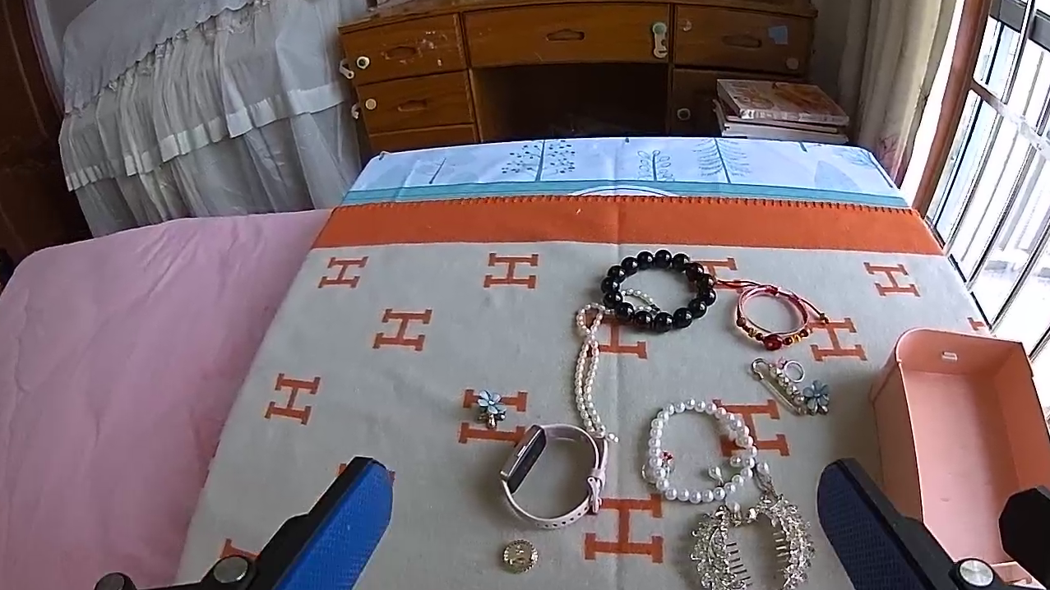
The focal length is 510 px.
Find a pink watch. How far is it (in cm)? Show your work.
Position in the image: (536, 439)
Opposite edges: (500, 473), (605, 479)
Span in the image = √((605 - 500)² + (479 - 473)²) = 105 px
True span ≈ 6.2 cm
Distance = focal length × true span / span in the image = 510 × 6.2 / 105 = 30.1 cm
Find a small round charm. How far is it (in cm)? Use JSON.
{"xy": [518, 554], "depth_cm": 26.9}
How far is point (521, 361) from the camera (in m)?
0.37
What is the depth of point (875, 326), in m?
0.38
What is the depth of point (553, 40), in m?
1.07
